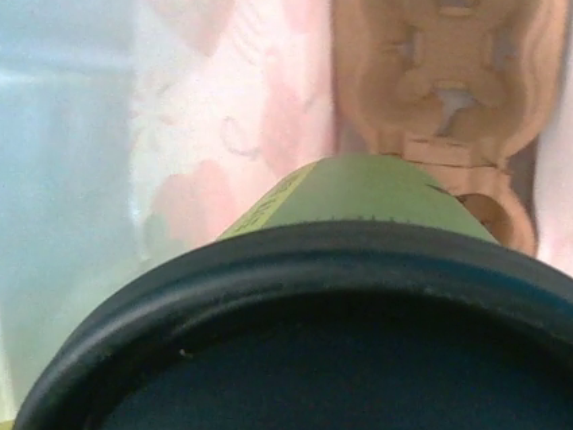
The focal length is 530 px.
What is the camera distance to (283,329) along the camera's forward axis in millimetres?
56

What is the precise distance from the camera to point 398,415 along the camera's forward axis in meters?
0.046

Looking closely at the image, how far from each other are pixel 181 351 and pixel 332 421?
0.022 meters

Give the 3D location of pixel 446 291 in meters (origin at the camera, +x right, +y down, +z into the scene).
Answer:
(0.016, 0.007, 0.050)

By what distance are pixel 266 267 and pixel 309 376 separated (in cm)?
1.1

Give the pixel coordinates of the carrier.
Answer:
[452,37]

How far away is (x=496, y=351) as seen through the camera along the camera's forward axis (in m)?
0.053

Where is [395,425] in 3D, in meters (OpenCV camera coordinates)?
(0.010, 0.018, 0.045)

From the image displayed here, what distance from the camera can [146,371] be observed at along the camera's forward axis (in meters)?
0.063

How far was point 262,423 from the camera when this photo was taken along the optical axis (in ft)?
0.154

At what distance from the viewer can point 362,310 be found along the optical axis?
2.18 inches

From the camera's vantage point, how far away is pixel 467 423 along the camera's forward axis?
0.149ft

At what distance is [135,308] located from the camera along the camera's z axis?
5.6cm

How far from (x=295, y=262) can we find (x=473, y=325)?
20 millimetres
